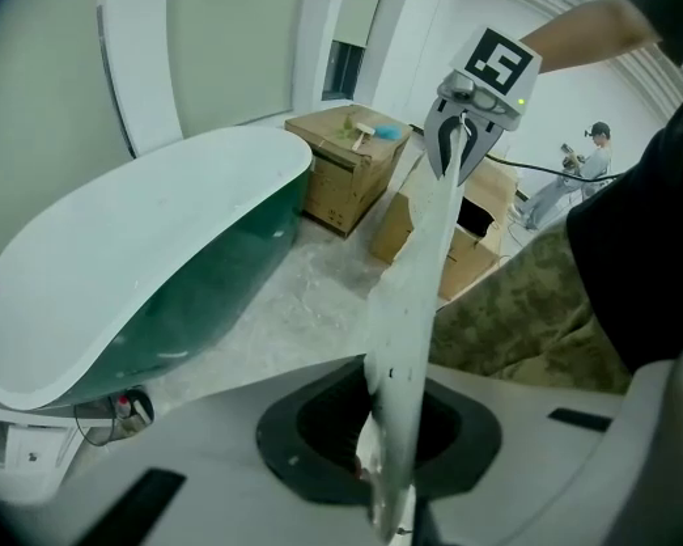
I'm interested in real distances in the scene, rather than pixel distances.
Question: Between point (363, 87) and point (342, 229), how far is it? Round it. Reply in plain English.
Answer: It's about 63 inches.

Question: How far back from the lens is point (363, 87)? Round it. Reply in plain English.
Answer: Somewhere near 57 inches.

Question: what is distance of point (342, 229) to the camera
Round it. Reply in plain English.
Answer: 44 inches.

